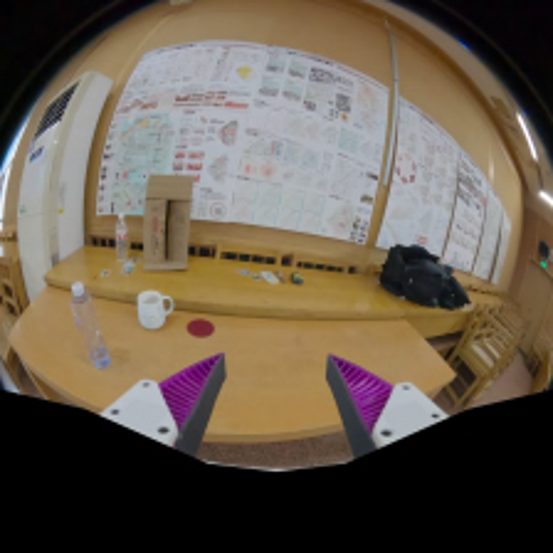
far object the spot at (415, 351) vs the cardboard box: The cardboard box
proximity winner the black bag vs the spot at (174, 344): The spot at (174, 344)
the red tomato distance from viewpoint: Not in this picture
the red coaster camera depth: 66 centimetres
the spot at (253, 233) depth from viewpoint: 114 centimetres
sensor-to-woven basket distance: Can't see any woven basket
